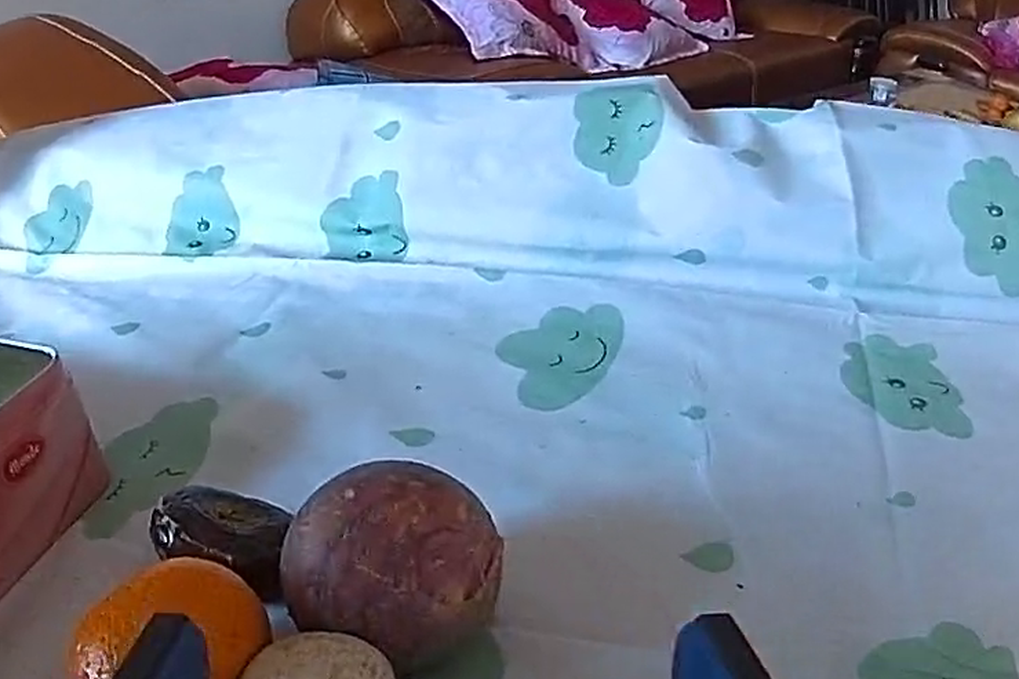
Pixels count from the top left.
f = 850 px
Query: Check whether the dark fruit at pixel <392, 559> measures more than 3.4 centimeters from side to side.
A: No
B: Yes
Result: B
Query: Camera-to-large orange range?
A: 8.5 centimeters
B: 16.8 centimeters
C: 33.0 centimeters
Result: B
